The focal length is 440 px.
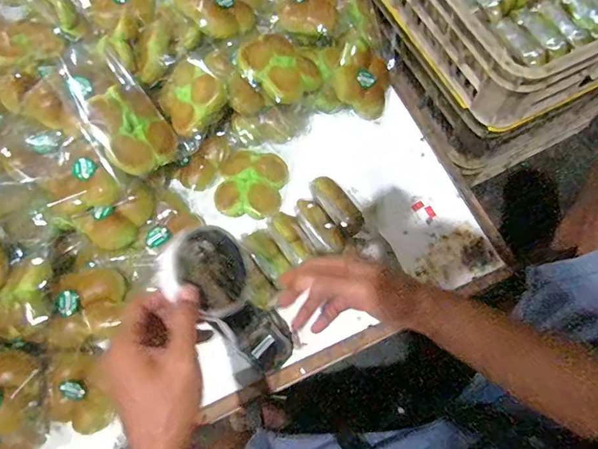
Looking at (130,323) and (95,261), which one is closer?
(130,323)

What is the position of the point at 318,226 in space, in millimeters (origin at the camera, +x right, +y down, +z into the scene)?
(29, 2, 652)

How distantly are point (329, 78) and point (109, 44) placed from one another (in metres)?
0.356

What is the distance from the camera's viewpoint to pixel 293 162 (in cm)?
77.6

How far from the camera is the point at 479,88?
0.696 meters

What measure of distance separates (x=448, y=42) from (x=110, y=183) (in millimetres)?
567

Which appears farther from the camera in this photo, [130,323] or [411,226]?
[411,226]

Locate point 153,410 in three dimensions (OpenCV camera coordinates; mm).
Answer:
(-104, 133, 321)

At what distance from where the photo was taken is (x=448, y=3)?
2.135 feet

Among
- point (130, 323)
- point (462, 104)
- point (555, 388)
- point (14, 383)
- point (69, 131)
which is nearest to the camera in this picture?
point (130, 323)

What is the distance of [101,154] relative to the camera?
641 mm

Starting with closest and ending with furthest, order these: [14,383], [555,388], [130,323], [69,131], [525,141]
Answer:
[130,323], [555,388], [14,383], [69,131], [525,141]

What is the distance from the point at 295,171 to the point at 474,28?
34.9 centimetres

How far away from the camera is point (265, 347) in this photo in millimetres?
570

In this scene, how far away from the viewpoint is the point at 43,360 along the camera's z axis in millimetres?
610

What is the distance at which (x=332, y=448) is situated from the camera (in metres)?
0.503

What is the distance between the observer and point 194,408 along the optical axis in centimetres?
33.6

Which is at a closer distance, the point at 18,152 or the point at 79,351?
the point at 79,351

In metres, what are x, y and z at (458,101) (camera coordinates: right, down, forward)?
(0.274, -0.211, 0.756)

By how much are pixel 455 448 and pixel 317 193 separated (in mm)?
360

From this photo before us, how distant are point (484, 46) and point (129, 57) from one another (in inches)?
21.35

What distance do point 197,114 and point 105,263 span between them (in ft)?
0.879

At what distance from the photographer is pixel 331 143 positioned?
2.580 feet
